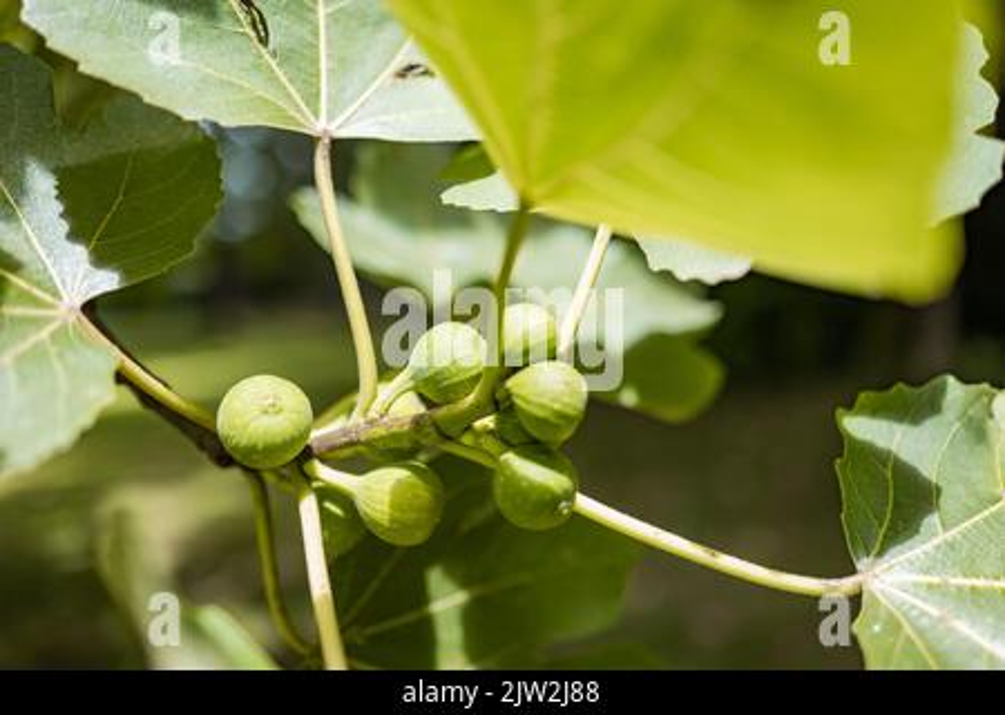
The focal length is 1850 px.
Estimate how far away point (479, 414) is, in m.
0.464
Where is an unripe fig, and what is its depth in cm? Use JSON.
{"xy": [264, 421], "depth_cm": 46.9}
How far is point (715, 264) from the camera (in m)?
0.512
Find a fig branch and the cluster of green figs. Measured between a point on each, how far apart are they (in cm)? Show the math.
Fig branch: pixel (664, 537), depth ≈ 46.1 cm
Cluster of green figs: pixel (405, 456), depth ≈ 49.5 cm
Difference across the image ≈ 6.9 cm
Depth difference = 49.5 − 46.1 = 3.4 cm
Total distance = √(difference across the image² + depth difference²) = √(6.9² + 3.4²) = 7.7 cm
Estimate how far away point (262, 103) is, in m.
0.515
